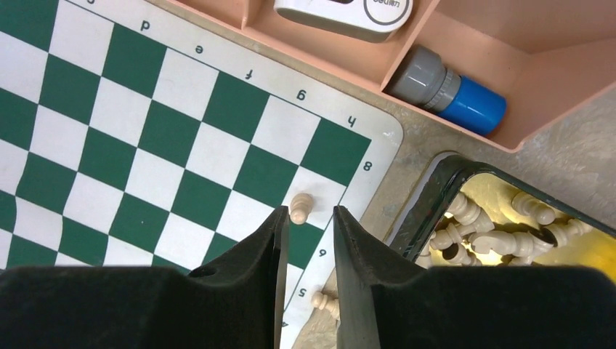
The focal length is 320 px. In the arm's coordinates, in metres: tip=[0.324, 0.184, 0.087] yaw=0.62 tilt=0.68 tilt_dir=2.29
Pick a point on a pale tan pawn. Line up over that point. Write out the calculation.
Pale tan pawn: pixel (302, 203)
Spot straight below the gripper: (320, 177)
Offset right in the picture ~ -0.012 m
Offset up in the picture ~ -0.017 m
Picture right, in the arm's axes = (cos(yaw), sin(yaw)) = (cos(0.62), sin(0.62)) = (0.814, 0.581)
Picture up, in the arm's axes = (-sin(yaw), cos(yaw)) = (-0.581, 0.814)
Move = offset right * picture right + offset up * picture up = -0.012 * (0.814, 0.581) + (-0.017) * (-0.581, 0.814) = (0.000, -0.021) m
New position = tip + move = (0.324, 0.184) + (0.000, -0.021) = (0.324, 0.163) m
Distance to move = sqrt(0.000**2 + (-0.021)**2) = 0.021 m
Lined up to begin with (within 0.02 m)? 0.021 >= 0.02, so no
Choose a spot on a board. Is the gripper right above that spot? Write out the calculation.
Board: pixel (170, 134)
Spot straight below the gripper: (320, 177)
Offset right in the picture ~ -0.105 m
Offset up in the picture ~ 0.031 m
Picture right, in the arm's axes = (cos(yaw), sin(yaw)) = (cos(0.62), sin(0.62)) = (0.814, 0.581)
Picture up, in the arm's axes = (-sin(yaw), cos(yaw)) = (-0.581, 0.814)
Move = offset right * picture right + offset up * picture up = -0.105 * (0.814, 0.581) + 0.031 * (-0.581, 0.814) = (-0.103, -0.036) m
New position = tip + move = (0.324, 0.184) + (-0.103, -0.036) = (0.221, 0.148) m
Distance to move = sqrt((-0.103)**2 + (-0.036)**2) = 0.109 m
Lined up (within 0.02 m)? 0.109 >= 0.02, so no
